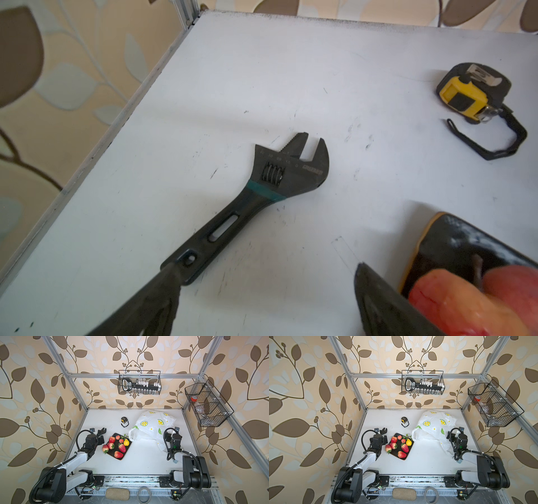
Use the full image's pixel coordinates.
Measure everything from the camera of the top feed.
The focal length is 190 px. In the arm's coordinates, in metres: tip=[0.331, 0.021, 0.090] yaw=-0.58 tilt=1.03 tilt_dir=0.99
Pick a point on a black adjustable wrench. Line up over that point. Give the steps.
Black adjustable wrench: pixel (261, 197)
Spot straight below the gripper: (268, 284)
Offset right in the image ≈ -0.006 m
Offset up in the image ≈ 0.070 m
Image right, in the arm's axes = (cos(yaw), sin(yaw)) = (cos(-0.58), sin(-0.58)) = (0.836, -0.548)
Image up, in the arm's axes = (-sin(yaw), cos(yaw)) = (0.548, 0.836)
Move = offset right × image right + offset up × image up = -0.006 × (0.836, -0.548) + 0.070 × (0.548, 0.836) = (0.033, 0.062) m
Target = tip + move = (0.331, 0.021) + (0.033, 0.062) = (0.364, 0.083) m
Distance to move = √(0.033² + 0.062²) = 0.070 m
Lined up before the move (within 0.02 m)? 0.070 ≥ 0.02, so no
